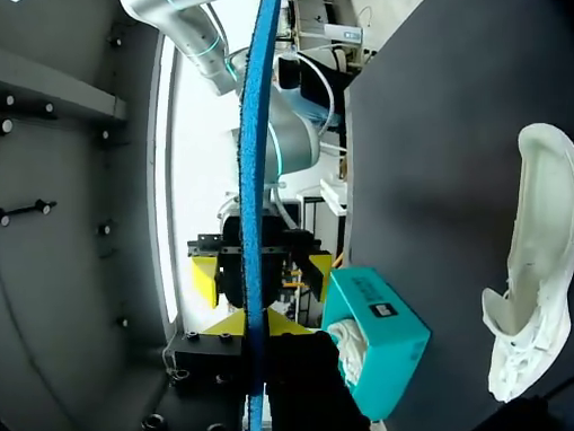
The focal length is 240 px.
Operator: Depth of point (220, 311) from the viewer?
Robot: Somewhere near 11.0 ft.
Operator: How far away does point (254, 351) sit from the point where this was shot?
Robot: I'd estimate 0.3 ft.
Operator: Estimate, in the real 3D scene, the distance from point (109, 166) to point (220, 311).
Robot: Somewhere around 8.9 ft.
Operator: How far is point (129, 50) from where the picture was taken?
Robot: Approximately 7.5 ft.
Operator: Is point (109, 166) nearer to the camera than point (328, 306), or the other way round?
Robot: Point (328, 306) is closer.
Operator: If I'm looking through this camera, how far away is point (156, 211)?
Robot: Close to 8.9 ft.
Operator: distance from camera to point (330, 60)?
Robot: Depth: 6.7 ft.
